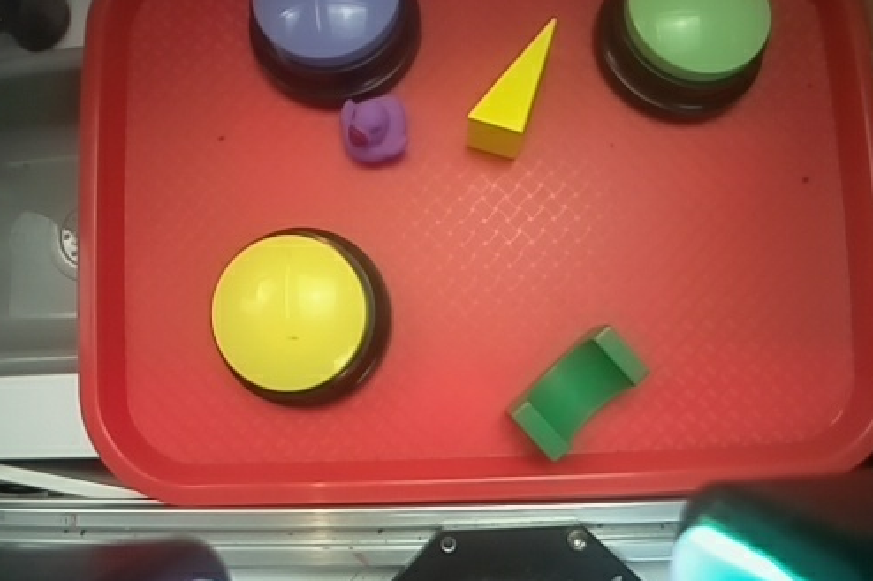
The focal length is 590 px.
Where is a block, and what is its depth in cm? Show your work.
Position in the image: (573, 392)
Endpoints: (531, 437), (625, 344)
Apparent span = sqrt((625 - 531)^2 + (437 - 344)^2) = 132 px
Physical span ≈ 6.0 cm
Distance = focal length * physical span / apparent span = 590 * 6.0 / 132 = 26.8 cm
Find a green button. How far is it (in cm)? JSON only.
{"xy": [695, 13], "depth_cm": 26.8}
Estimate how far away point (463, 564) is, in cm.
26.7
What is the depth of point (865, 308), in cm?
29.1
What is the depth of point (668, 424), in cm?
29.3
